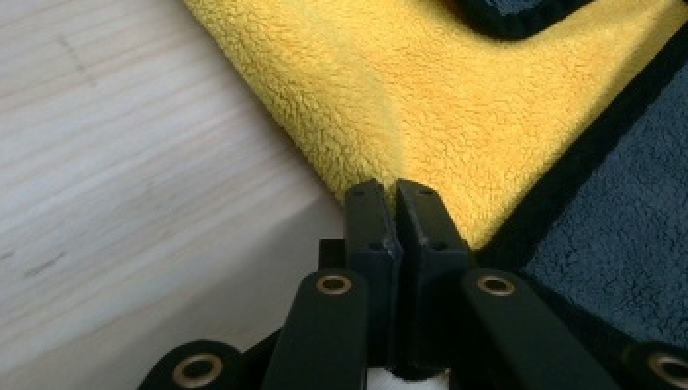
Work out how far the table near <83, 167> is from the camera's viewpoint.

Roughly 109 mm from the viewpoint.

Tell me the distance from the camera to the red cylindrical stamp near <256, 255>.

I can't spot any red cylindrical stamp.

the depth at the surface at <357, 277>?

71 mm from the camera.

